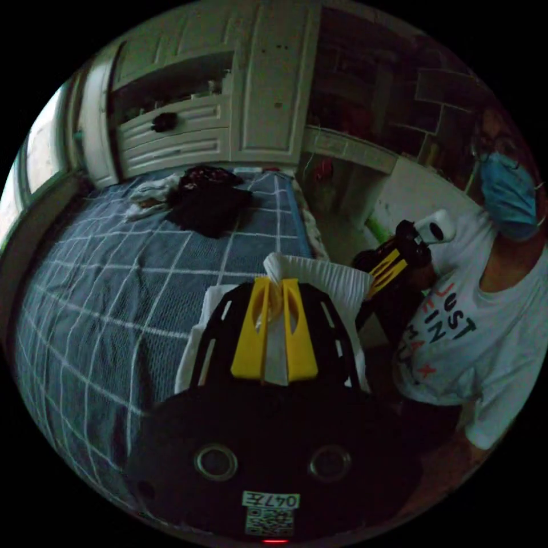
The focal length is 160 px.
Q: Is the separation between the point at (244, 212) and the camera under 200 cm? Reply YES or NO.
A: YES
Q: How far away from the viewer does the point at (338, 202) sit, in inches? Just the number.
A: 77.7
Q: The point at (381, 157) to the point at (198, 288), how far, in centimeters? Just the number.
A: 183.2
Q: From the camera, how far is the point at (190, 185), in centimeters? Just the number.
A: 78.4
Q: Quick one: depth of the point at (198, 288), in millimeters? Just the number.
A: 446
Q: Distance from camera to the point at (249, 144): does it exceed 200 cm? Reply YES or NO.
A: NO
